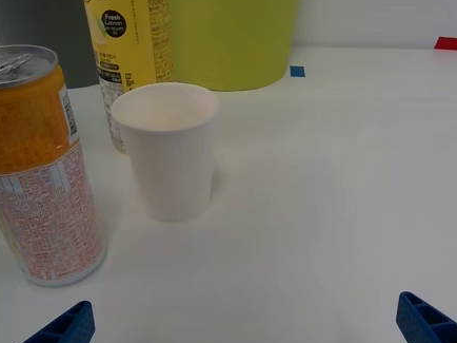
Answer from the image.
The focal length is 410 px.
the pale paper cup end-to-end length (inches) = 4
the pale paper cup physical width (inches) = 2
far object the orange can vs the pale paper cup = pale paper cup
